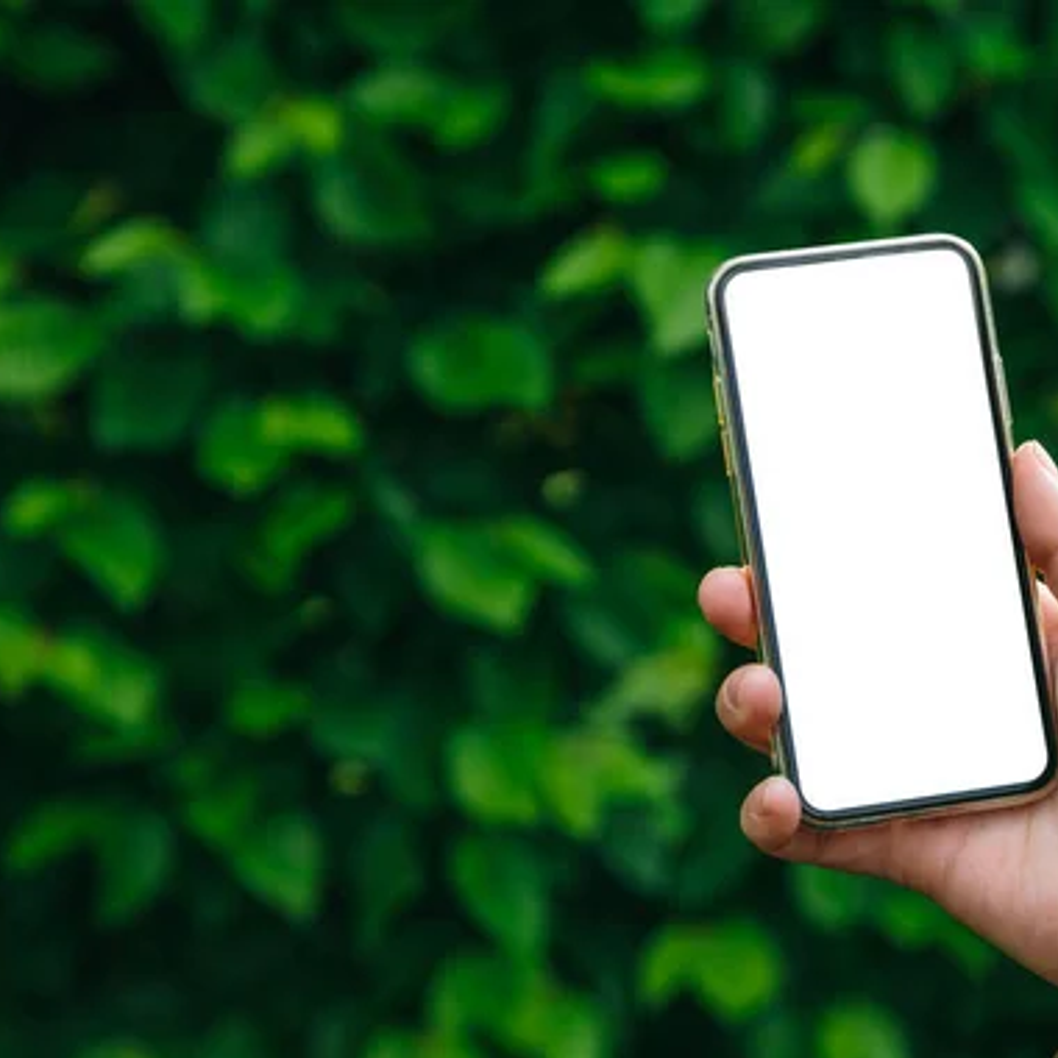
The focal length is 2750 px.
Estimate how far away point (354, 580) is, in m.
0.861
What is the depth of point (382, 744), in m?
0.860
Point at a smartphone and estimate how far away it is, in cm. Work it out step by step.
Pixel: (881, 530)
Edge pixels: (831, 251), (936, 808)
Span in the image = sqrt((936 - 831)^2 + (808 - 251)^2) = 567 px
Real span: about 13.9 cm
Distance = focal length * real span / span in the image = 2750 * 13.9 / 567 = 67.4 cm
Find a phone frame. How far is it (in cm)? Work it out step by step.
Pixel: (764, 574)
Edge pixels: (808, 251), (942, 814)
Span in the image = sqrt((942 - 808)^2 + (814 - 251)^2) = 579 px
Real span: about 14.2 cm
Distance = focal length * real span / span in the image = 2750 * 14.2 / 579 = 67.4 cm
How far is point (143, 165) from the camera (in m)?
0.872
